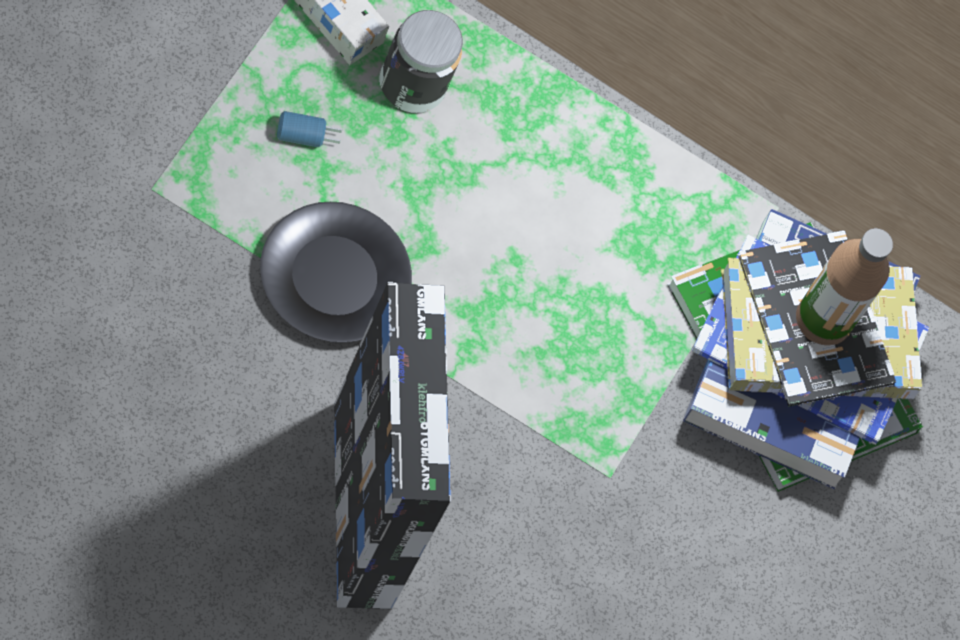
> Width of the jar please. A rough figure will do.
~7 centimeters
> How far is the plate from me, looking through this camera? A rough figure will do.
~394 centimeters
